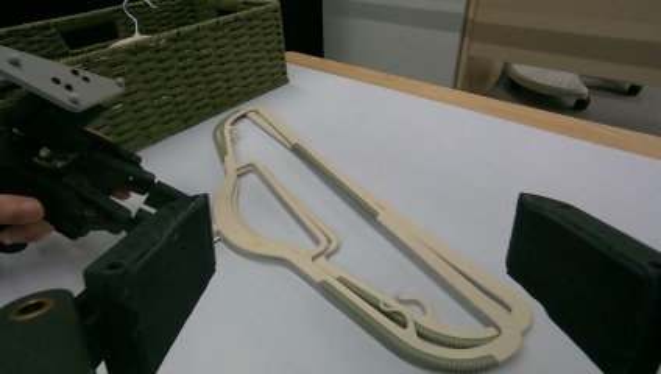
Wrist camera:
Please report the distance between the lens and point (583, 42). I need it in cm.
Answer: Point (583, 42) sits about 115.9 centimeters away.
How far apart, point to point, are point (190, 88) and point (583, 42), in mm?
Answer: roughly 1330 millimeters
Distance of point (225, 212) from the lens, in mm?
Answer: It's 316 millimeters away.
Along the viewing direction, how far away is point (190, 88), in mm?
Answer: The camera is 440 millimeters from point (190, 88).
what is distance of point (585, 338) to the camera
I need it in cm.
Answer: Point (585, 338) sits about 7.2 centimeters away.
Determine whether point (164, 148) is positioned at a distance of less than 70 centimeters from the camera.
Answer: yes
